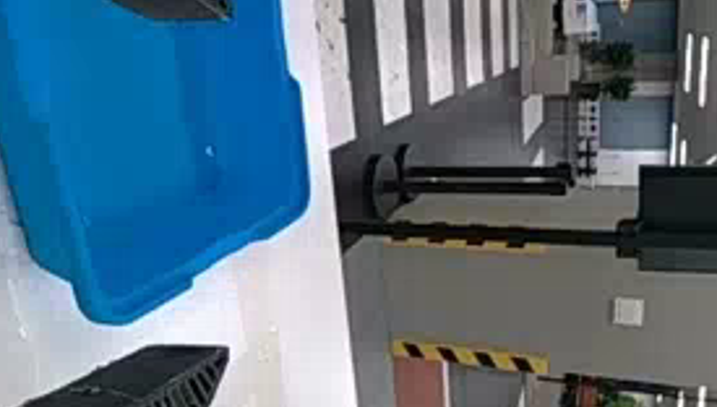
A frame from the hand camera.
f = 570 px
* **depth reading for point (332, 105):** 2.31 meters
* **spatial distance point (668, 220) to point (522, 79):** 5.30 meters
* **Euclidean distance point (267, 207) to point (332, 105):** 1.85 meters
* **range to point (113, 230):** 0.42 meters
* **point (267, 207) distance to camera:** 0.50 meters
